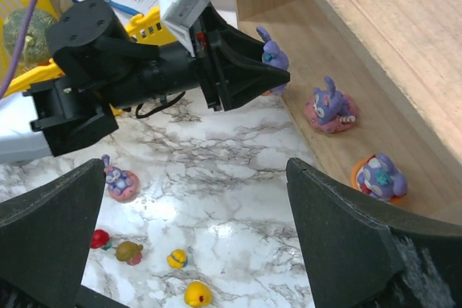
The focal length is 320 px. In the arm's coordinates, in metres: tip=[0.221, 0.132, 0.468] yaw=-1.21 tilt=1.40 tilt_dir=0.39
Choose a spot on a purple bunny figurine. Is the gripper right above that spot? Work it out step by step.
Purple bunny figurine: pixel (380, 180)
Spot straight below the gripper: (249, 266)
Error right in the picture ≈ 0.142 m
Error up in the picture ≈ 0.042 m
Picture right, in the arm's axes = (cos(yaw), sin(yaw)) = (cos(-1.21), sin(-1.21)) = (0.353, -0.936)
Picture up, in the arm's axes = (-sin(yaw), cos(yaw)) = (0.936, 0.353)
Move = error right * picture right + error up * picture up = 0.142 * (0.353, -0.936) + 0.042 * (0.936, 0.353) = (0.089, -0.118) m
Target = tip + move = (0.221, 0.132) + (0.089, -0.118) = (0.310, 0.014) m
Length of the move = sqrt(0.089^2 + (-0.118)^2) = 0.148 m
Lined up (within 0.02 m)? 0.148 >= 0.02, so no
